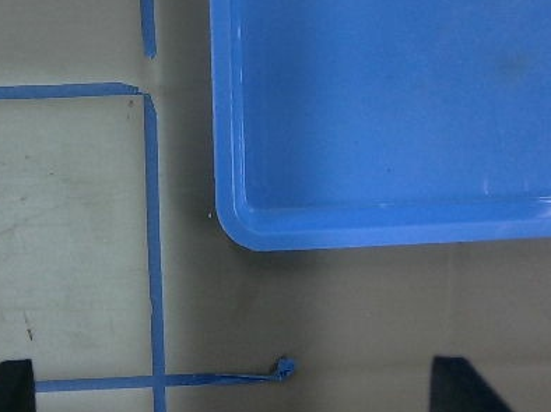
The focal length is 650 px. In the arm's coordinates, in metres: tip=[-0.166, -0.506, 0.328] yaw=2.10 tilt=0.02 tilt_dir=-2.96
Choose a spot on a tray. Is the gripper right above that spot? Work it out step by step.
Tray: at (423, 32)
Going straight down, the gripper lands at: (201, 166)
Gap right in the image ≈ 0.167 m
Gap up in the image ≈ 0.098 m
Image right, in the arm's axes = (cos(yaw), sin(yaw)) = (cos(2.10), sin(2.10)) = (-0.505, 0.863)
Image up, in the arm's axes = (-sin(yaw), cos(yaw)) = (-0.863, -0.505)
Move = gap right × image right + gap up × image up = 0.167 × (-0.505, 0.863) + 0.098 × (-0.863, -0.505) = (-0.169, 0.095) m
Target = tip + move = (-0.166, -0.506) + (-0.169, 0.095) = (-0.335, -0.411) m
Distance to move = √((-0.169)² + 0.095²) = 0.194 m
Lined up (within 0.02 m)? 0.194 ≥ 0.02, so no
